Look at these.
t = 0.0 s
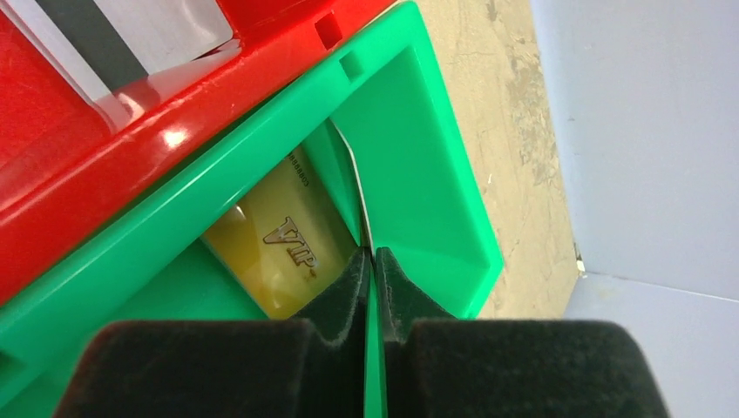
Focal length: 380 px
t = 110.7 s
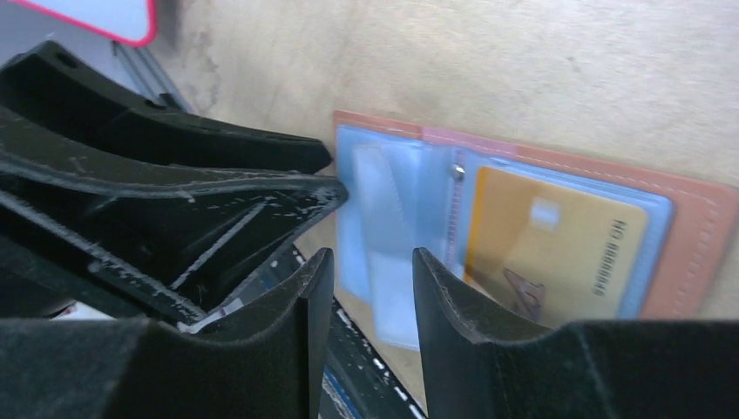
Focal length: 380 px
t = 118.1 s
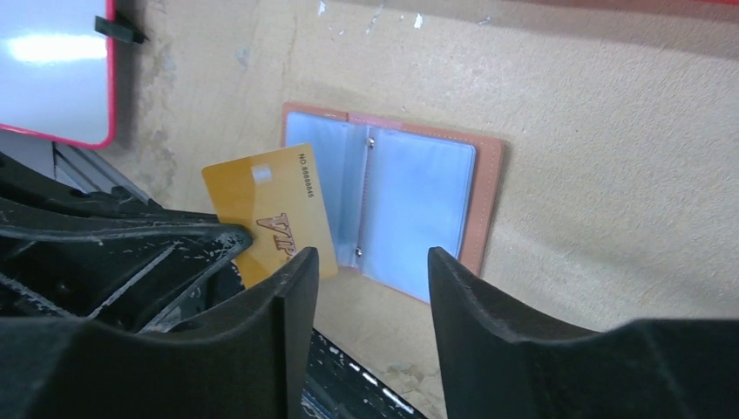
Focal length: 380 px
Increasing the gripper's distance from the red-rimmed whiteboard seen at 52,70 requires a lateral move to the right.
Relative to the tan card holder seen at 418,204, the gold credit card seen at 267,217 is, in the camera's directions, 8.1 centimeters to the left, 0.7 centimeters down and 2.0 centimeters back.
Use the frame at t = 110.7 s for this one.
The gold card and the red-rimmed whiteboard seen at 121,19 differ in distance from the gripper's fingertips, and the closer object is the gold card.
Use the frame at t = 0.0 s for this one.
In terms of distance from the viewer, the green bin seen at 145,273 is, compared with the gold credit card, closer.
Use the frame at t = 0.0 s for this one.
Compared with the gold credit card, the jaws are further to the right in the image.
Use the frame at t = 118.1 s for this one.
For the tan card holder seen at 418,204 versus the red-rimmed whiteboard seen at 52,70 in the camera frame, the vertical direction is down.
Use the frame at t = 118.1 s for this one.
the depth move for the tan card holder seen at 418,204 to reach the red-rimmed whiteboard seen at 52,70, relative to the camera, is farther
